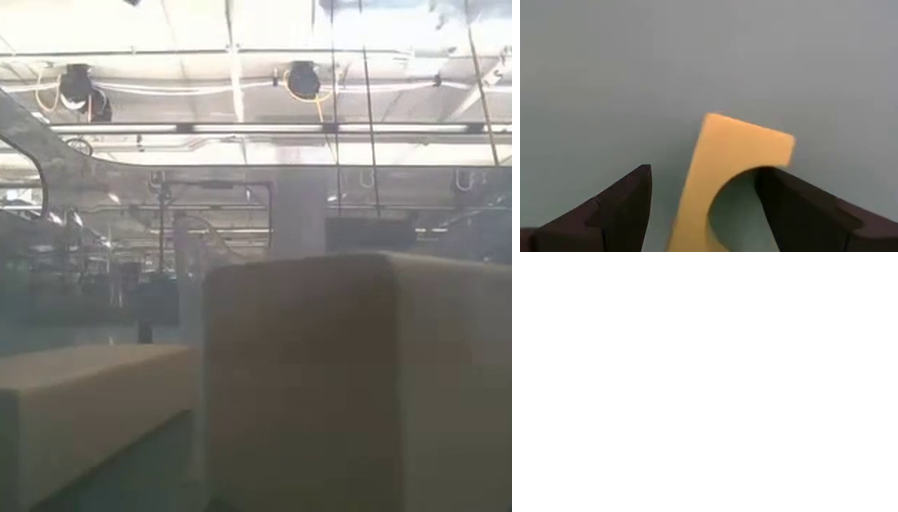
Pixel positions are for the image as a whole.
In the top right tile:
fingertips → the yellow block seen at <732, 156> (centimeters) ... 3.1
